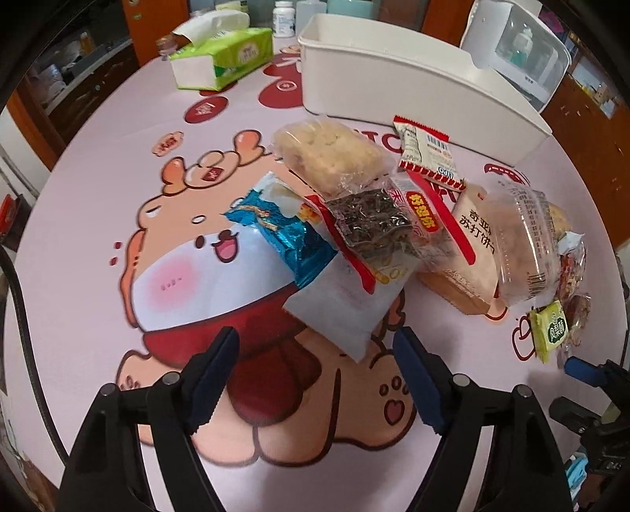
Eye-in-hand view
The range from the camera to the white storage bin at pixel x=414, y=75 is 15 centimetres.
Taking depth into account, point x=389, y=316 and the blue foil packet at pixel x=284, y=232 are 8 centimetres apart.
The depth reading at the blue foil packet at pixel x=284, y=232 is 14 centimetres.
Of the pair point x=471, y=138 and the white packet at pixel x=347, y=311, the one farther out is point x=471, y=138.
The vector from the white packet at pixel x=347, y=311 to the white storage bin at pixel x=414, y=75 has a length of 21 centimetres.
